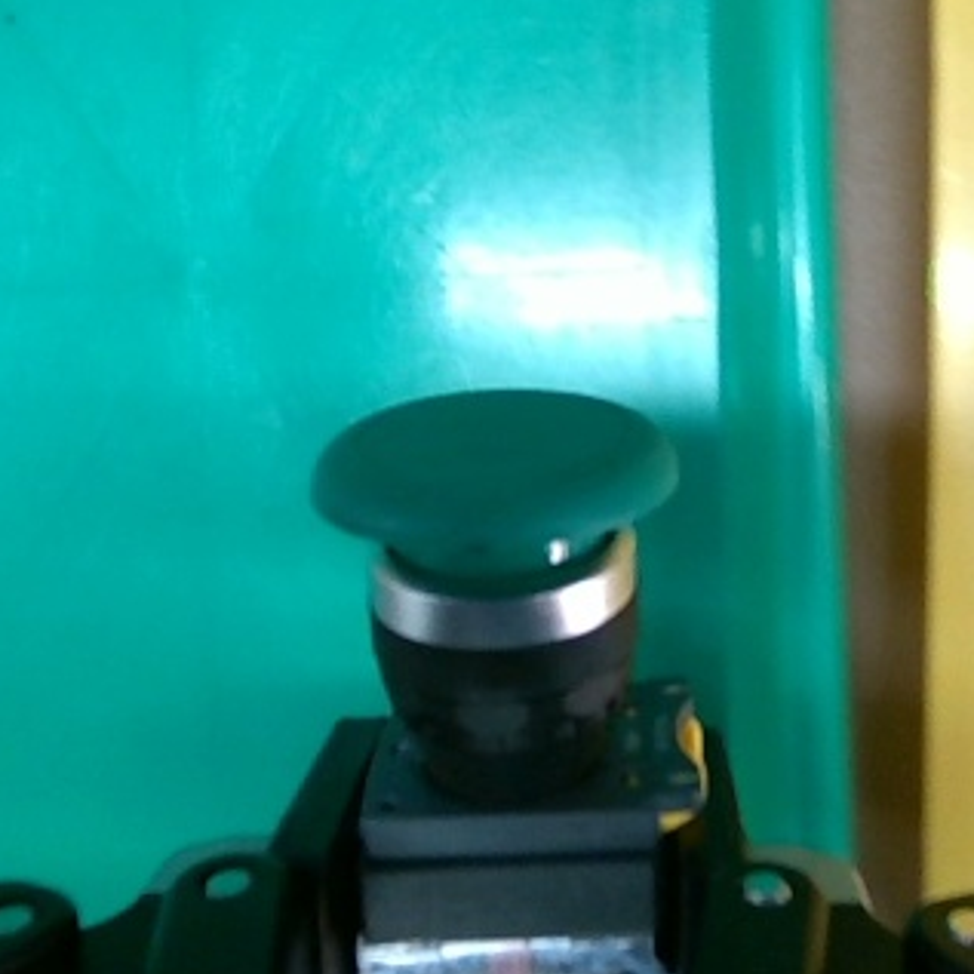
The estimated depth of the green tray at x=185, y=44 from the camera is 24.3 centimeters.
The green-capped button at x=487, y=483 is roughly 3.7 centimeters across.
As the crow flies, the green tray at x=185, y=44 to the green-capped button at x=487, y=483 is 16.2 centimeters.
